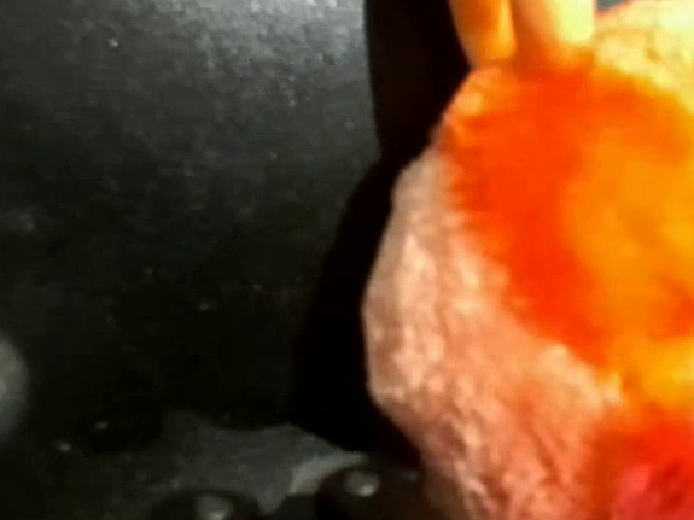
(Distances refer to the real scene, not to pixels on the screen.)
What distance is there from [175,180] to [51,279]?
0.084ft

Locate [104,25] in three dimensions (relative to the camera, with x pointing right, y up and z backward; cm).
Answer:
(-3.8, 3.7, -15.1)

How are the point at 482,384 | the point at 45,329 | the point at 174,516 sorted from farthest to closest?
the point at 45,329 → the point at 482,384 → the point at 174,516

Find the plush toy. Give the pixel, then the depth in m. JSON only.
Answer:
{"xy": [663, 241], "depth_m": 0.121}

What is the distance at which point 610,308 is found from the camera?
12.4 cm

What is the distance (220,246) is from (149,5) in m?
0.040

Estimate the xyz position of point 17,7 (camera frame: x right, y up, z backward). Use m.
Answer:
(-0.050, 0.038, -0.148)

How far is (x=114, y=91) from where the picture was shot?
15.2cm

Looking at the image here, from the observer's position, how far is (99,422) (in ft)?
0.512

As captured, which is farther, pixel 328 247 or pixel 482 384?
pixel 328 247

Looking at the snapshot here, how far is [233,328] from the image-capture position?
161 millimetres

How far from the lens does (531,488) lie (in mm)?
124

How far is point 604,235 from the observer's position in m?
0.124

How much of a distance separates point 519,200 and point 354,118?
0.043 meters

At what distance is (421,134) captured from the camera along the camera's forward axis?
0.166m

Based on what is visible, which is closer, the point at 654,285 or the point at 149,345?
the point at 654,285

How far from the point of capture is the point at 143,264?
0.156m
